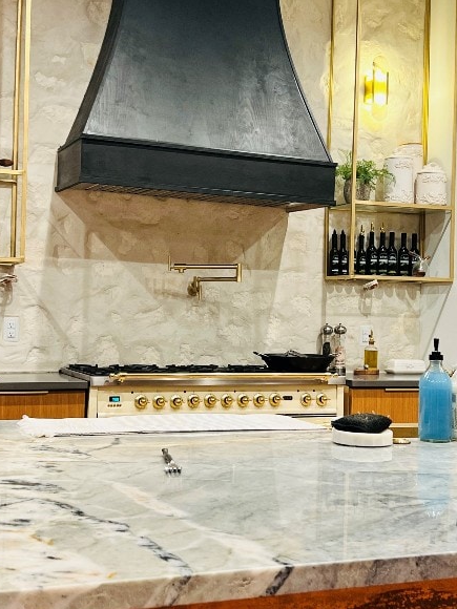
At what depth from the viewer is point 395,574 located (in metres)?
1.19

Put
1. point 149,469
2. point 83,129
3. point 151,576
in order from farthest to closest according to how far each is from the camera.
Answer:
point 83,129
point 149,469
point 151,576

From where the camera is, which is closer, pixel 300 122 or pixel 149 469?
pixel 149 469

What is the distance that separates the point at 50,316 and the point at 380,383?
171 cm

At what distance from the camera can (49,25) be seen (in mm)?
4621

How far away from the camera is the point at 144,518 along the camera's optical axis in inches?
53.4

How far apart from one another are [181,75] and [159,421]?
249 cm

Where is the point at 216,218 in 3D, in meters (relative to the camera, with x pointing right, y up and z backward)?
(-0.06, 0.47, -4.95)

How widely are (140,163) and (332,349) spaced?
170cm

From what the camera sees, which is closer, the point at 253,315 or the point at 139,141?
the point at 139,141

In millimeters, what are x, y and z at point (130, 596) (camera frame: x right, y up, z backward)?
(-114, -342, -1053)

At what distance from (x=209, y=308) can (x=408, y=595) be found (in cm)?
360

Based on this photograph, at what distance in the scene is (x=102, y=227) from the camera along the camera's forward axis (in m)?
4.70

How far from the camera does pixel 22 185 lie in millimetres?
4223

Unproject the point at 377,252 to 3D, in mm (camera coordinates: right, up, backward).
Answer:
(862, 301, -5185)

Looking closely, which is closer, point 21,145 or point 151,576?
point 151,576

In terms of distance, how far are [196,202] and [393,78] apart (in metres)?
1.55

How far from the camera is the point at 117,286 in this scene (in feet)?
15.5

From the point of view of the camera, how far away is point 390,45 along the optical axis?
547 cm

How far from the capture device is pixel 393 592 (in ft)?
4.41

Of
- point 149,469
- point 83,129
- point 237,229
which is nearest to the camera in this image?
point 149,469

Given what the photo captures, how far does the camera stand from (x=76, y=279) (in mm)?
4653

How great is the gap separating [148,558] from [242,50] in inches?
153
